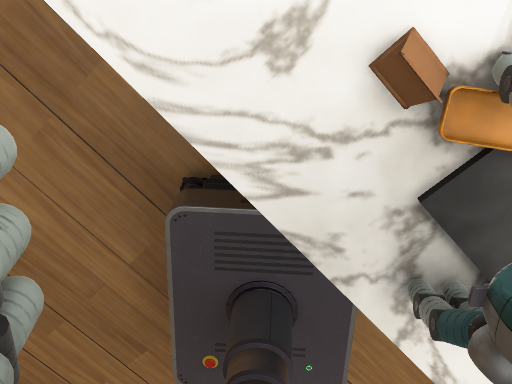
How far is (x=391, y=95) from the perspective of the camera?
1.452 feet

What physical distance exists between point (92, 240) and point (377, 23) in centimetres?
139.9

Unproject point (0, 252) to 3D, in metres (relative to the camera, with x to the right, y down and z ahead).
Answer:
(-0.097, 0.023, 0.180)

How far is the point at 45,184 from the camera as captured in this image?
1535 mm

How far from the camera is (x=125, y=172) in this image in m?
1.503

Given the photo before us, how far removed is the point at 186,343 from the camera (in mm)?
1410

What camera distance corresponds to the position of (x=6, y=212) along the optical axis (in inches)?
7.74

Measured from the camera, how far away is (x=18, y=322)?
19.8 cm

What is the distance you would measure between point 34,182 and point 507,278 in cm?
151.9

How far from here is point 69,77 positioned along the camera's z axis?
1390 millimetres

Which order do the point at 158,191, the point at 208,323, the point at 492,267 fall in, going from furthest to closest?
the point at 158,191, the point at 208,323, the point at 492,267

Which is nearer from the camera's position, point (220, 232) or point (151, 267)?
point (220, 232)

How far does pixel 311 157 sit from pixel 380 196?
0.083 m

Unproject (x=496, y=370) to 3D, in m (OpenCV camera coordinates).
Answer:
(0.158, 0.117, 0.311)

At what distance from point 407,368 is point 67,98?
150.2 centimetres

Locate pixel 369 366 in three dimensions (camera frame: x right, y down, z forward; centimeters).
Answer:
(42.3, 65.0, 176.7)

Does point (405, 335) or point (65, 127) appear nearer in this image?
point (405, 335)

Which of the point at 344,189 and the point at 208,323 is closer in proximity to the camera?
the point at 344,189

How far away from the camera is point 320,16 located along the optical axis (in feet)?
1.372

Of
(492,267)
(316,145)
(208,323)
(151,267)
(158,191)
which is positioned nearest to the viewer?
(316,145)

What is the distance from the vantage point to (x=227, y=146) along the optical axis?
0.471m

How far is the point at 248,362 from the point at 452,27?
859 millimetres

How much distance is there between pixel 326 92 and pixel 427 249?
0.203 meters
